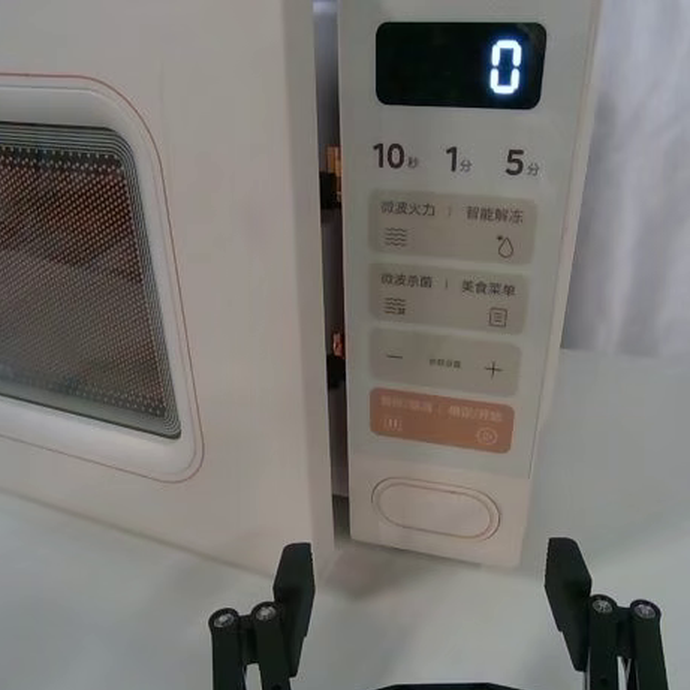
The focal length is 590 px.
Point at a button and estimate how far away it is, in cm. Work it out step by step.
Pixel: (439, 508)
Edge pixels: (373, 498), (499, 520)
Size in pixels = √((499 - 373)² + (520 - 498)²) = 128 px
Real size ≈ 5.7 cm
Distance = focal length × real size / size in pixels = 590 × 5.7 / 128 = 26.3 cm
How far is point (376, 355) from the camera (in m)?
0.235
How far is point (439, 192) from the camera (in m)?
0.201
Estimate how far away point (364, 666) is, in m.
0.240
